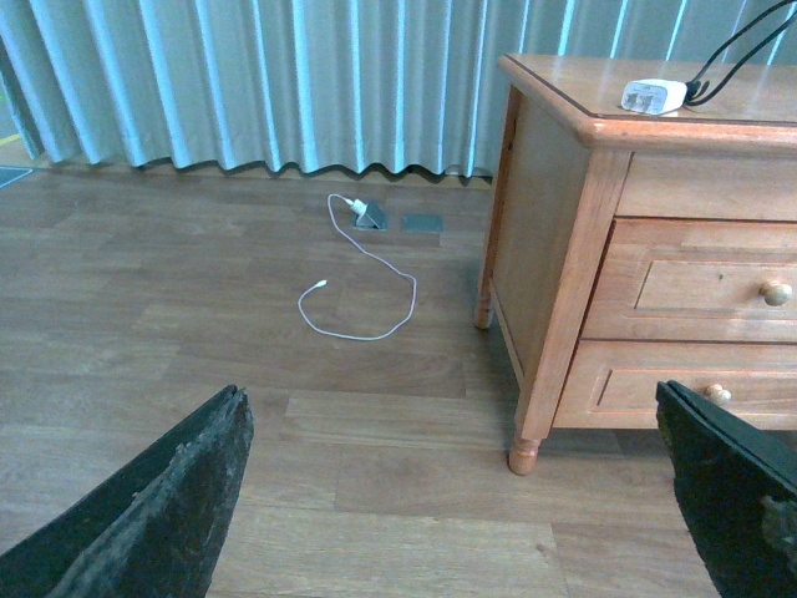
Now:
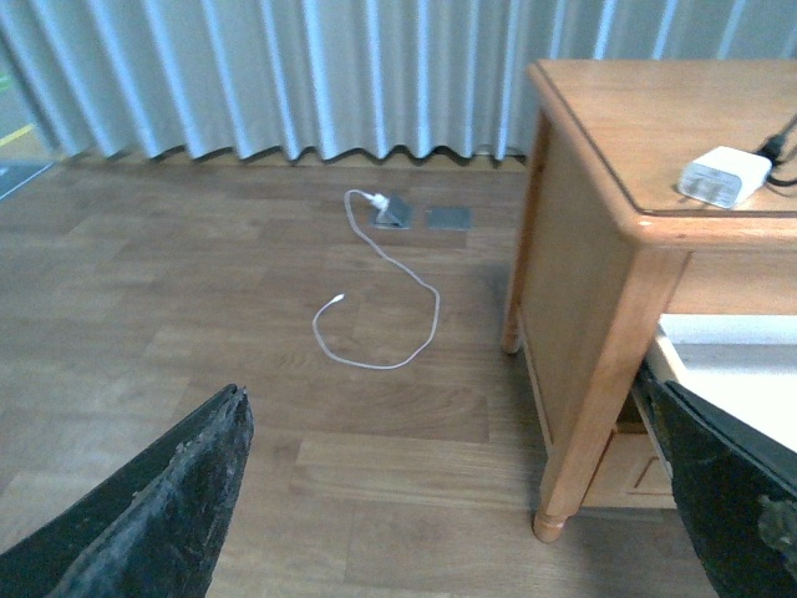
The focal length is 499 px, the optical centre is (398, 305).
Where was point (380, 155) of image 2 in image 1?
[358, 170]
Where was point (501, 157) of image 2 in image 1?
[469, 175]
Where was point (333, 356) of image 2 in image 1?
[318, 330]
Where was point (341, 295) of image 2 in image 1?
[324, 281]
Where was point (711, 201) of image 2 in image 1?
[645, 110]
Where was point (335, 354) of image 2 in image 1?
[320, 328]
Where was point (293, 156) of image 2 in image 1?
[275, 169]
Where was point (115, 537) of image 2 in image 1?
on the gripper
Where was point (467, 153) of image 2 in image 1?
[439, 171]
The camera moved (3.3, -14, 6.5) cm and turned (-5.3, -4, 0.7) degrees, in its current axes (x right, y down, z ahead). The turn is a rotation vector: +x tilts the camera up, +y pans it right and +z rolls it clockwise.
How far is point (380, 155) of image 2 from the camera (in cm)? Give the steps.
Match in image 1: (358, 170)
Lens distortion: small
With the camera's turn undone = (358, 170) rotated by (5.3, 4, -0.7) degrees = (390, 120)
Disparity in y = 120 - 155 = -35 px
Pixels from centre = 120 - 305 = -185 px
Depth = (focal length * move down - pixels from centre * move ahead) / disparity = (499 * (-14) - (-185) * 6.5) / (-35) = (-6986 - (-1202.5)) / (-35) = -5783.5 / (-35) = 165.2 cm
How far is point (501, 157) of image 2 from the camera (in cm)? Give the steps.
Match in image 1: (469, 175)
Lens distortion: small
With the camera's turn undone = (469, 175) rotated by (5.3, 4, -0.7) degrees = (506, 121)
Disparity in y = 121 - 157 = -36 px
Pixels from centre = 121 - 305 = -184 px
Depth = (focal length * move down - pixels from centre * move ahead) / disparity = (499 * (-14) - (-184) * 6.5) / (-36) = (-6986 - (-1196)) / (-36) = -5790 / (-36) = 160.8 cm
